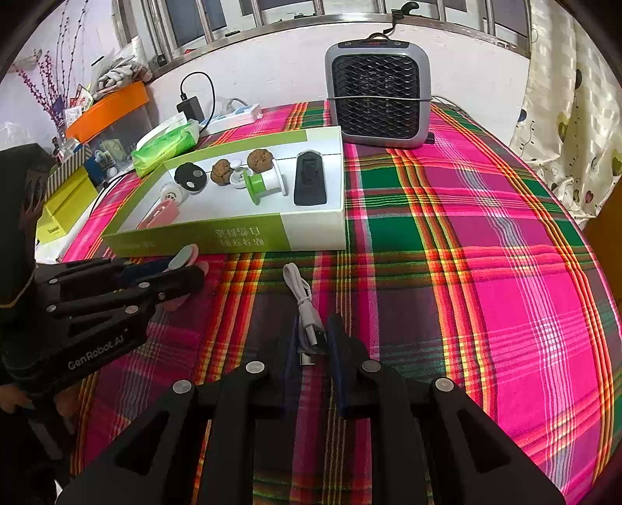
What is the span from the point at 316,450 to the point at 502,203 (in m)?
0.244

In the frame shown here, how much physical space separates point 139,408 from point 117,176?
612mm

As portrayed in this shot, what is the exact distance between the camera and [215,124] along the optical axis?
15.85 inches

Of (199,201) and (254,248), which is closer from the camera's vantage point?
(254,248)

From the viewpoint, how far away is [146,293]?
0.350 feet

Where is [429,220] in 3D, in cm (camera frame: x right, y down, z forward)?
(9.3, -3.1, 16.7)

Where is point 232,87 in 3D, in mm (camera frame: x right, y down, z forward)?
(-195, -434, 463)

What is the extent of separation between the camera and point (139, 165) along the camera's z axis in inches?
13.09

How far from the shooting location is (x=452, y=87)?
37.4cm

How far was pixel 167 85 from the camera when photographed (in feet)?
1.452

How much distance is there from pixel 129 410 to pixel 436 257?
235mm

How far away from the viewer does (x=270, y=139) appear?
0.786 ft

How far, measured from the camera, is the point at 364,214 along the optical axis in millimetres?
181

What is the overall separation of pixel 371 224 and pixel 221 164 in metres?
0.167

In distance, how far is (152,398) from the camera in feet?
0.357

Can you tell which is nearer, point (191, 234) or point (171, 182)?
point (191, 234)

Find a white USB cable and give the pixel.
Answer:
(299, 288)

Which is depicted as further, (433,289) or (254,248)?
(254,248)
